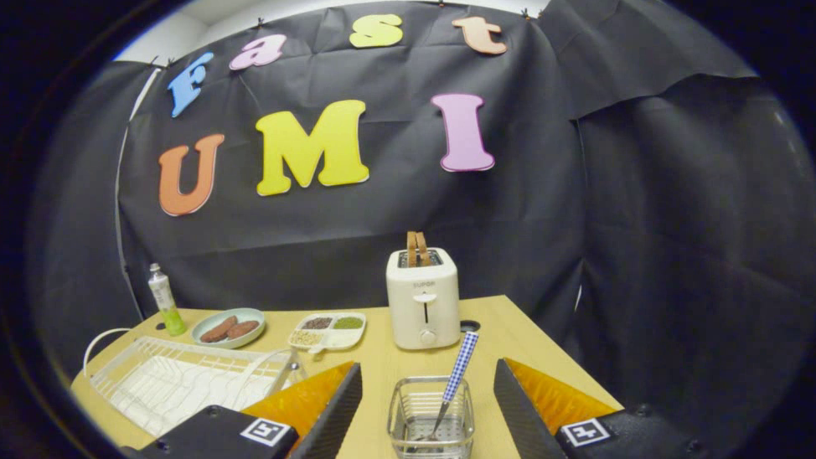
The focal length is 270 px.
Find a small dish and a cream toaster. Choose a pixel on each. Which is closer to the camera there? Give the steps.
Small dish: pixel (247, 314), depth: about 60.3 cm
Cream toaster: pixel (422, 285), depth: about 43.5 cm
Depths: 43.5 < 60.3
Answer: cream toaster
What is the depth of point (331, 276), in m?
0.760
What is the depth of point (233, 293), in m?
0.714
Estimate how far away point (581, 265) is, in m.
0.867
